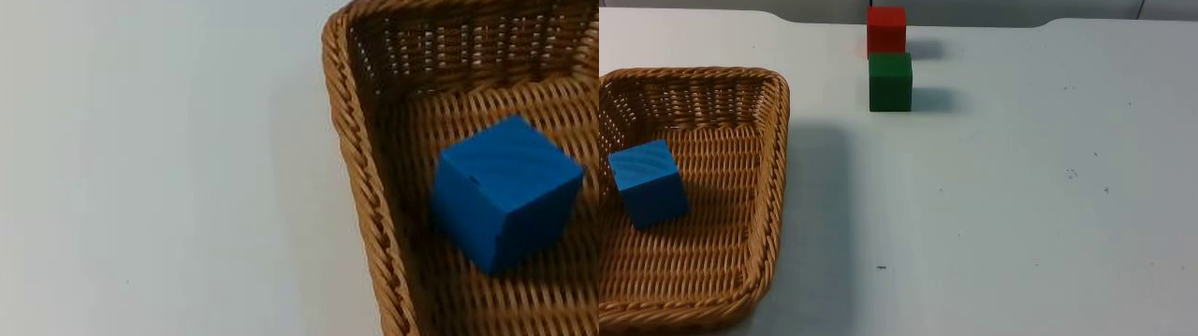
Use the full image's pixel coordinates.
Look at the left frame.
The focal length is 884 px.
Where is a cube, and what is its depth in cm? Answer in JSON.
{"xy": [505, 192], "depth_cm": 43.3}
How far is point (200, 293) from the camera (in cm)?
49.0
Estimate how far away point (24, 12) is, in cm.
69.0
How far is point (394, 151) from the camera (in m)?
0.535
